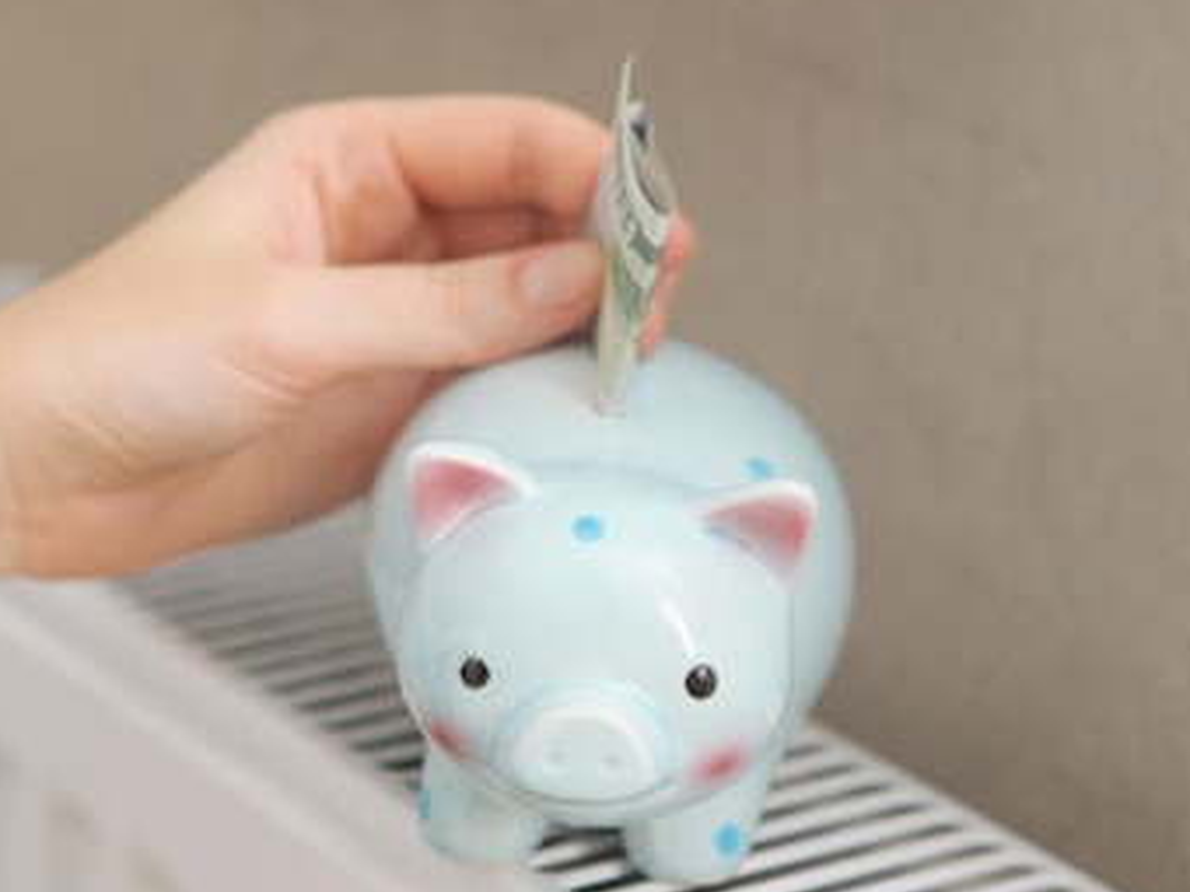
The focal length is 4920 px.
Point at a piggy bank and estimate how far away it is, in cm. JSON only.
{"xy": [607, 603], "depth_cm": 93.6}
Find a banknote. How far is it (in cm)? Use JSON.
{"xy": [628, 239], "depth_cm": 96.7}
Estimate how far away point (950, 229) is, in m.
1.088
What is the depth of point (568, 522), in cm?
94.7
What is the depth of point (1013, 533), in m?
1.087
